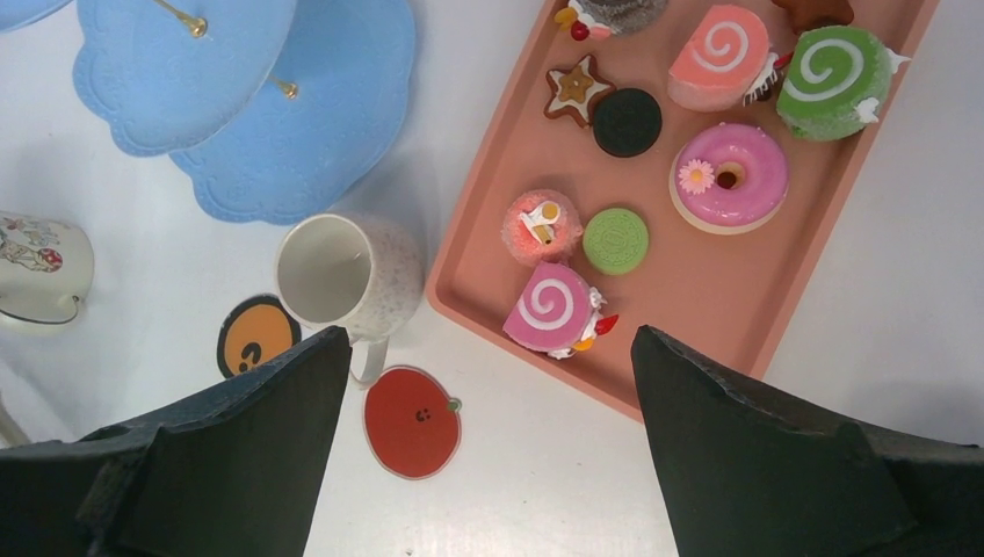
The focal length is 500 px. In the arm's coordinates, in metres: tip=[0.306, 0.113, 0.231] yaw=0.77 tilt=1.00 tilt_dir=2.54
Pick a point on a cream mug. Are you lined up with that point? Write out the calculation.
Cream mug: pixel (331, 273)
Spot straight below the gripper: (572, 325)
Offset right in the picture ≈ -0.177 m
Offset up in the picture ≈ 0.037 m
Picture right, in the arm's axes = (cos(yaw), sin(yaw)) = (cos(0.77), sin(0.77)) = (0.718, 0.696)
Picture up, in the arm's axes = (-sin(yaw), cos(yaw)) = (-0.696, 0.718)
Move = offset right * picture right + offset up * picture up = -0.177 * (0.718, 0.696) + 0.037 * (-0.696, 0.718) = (-0.153, -0.097) m
Goal = tip + move = (0.306, 0.113) + (-0.153, -0.097) = (0.153, 0.016) m
Distance to move = sqrt((-0.153)^2 + (-0.097)^2) = 0.181 m
Lined up (within 0.02 m)? 0.181 >= 0.02, so no
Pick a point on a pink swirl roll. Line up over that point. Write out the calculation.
Pink swirl roll: pixel (548, 306)
Spot straight below the gripper: (572, 325)
Offset right in the picture ≈ -0.016 m
Offset up in the picture ≈ 0.012 m
Picture right, in the arm's axes = (cos(yaw), sin(yaw)) = (cos(0.77), sin(0.77)) = (0.718, 0.696)
Picture up, in the arm's axes = (-sin(yaw), cos(yaw)) = (-0.696, 0.718)
Move = offset right * picture right + offset up * picture up = -0.016 * (0.718, 0.696) + 0.012 * (-0.696, 0.718) = (-0.020, -0.003) m
Goal = tip + move = (0.306, 0.113) + (-0.020, -0.003) = (0.286, 0.110) m
Distance to move = sqrt((-0.020)^2 + (-0.003)^2) = 0.02022 m
Lined up before moving (within 0.02 m)? 0.02022 >= 0.02, so no
